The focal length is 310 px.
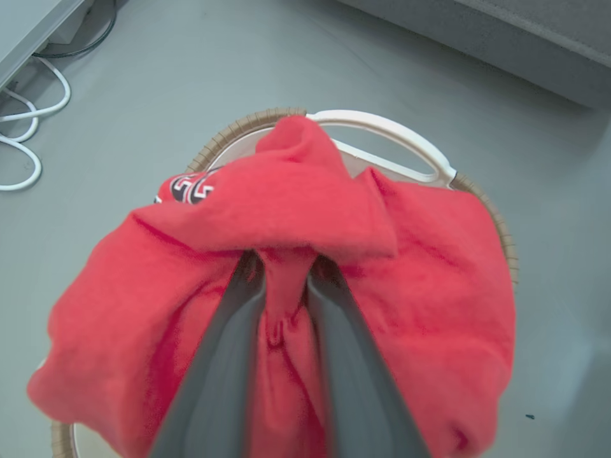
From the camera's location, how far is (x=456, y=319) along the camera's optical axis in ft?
0.30

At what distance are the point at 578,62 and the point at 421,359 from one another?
37.5cm

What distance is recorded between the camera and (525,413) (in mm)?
306

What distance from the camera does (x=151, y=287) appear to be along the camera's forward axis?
89 millimetres

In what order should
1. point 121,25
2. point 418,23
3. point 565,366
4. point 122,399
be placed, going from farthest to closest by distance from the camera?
1. point 121,25
2. point 418,23
3. point 565,366
4. point 122,399

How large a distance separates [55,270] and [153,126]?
0.22 metres

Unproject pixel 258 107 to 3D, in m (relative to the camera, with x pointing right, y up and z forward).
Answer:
(-0.064, 0.165, 0.414)

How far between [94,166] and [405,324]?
1.463 feet

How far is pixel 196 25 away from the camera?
459 mm

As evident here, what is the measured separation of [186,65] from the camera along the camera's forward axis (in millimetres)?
438

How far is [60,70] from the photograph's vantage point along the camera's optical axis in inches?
17.24

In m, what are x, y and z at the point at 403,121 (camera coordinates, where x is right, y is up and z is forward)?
(0.126, 0.140, 0.400)

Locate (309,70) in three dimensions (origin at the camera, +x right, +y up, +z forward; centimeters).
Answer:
(0.5, 22.3, 42.8)

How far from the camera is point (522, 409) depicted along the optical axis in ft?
1.01

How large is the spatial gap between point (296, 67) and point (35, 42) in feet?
1.14

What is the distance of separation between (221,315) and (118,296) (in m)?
0.04

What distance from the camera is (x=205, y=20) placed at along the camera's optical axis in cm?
46.1

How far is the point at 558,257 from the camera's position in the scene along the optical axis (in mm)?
344

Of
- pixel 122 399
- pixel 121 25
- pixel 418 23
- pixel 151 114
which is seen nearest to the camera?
pixel 122 399

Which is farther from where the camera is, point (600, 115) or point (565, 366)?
point (600, 115)

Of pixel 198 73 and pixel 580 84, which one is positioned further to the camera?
pixel 198 73

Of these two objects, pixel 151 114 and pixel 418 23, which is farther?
pixel 151 114

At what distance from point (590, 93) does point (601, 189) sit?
11.5 centimetres
